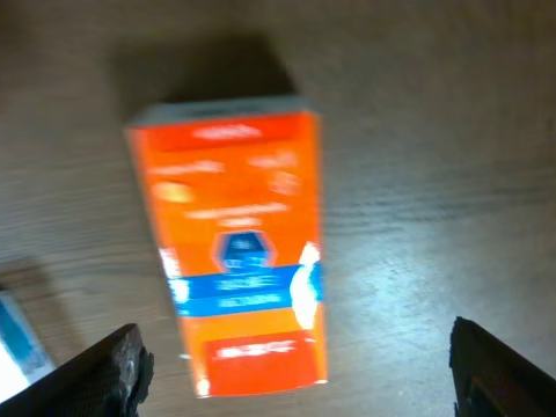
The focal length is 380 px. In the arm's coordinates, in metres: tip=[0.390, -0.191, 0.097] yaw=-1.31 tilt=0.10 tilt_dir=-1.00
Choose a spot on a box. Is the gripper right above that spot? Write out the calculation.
Box: pixel (225, 151)
Where the gripper would land: (268, 229)
Offset right in the image: about -0.016 m
Offset up in the image: about 0.033 m
Image right, in the arm's axes = (cos(yaw), sin(yaw)) = (cos(-1.31), sin(-1.31)) = (0.258, -0.966)
Image up, in the arm's axes = (-sin(yaw), cos(yaw)) = (0.966, 0.258)
Move = offset right * image right + offset up * image up = -0.016 * (0.258, -0.966) + 0.033 * (0.966, 0.258) = (0.028, 0.024) m
New position = tip + move = (0.390, -0.191) + (0.028, 0.024) = (0.418, -0.167) m
Distance to move = sqrt(0.028^2 + 0.024^2) = 0.037 m
Lined up (within 0.02 m)? 0.037 >= 0.02, so no
